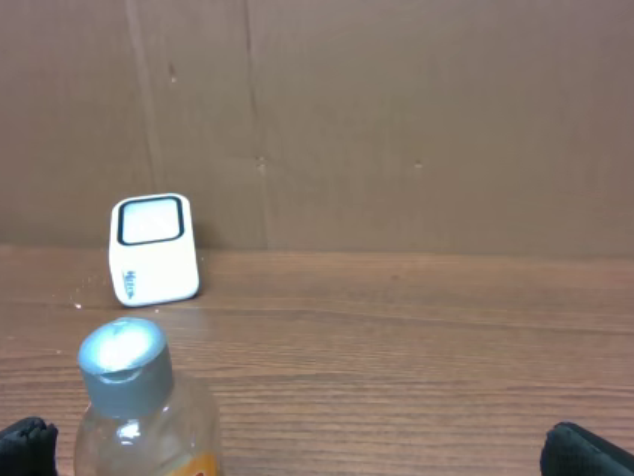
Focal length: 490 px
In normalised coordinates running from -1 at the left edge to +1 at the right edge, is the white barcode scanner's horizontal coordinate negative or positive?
negative
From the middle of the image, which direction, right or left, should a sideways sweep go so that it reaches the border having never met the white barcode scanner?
right
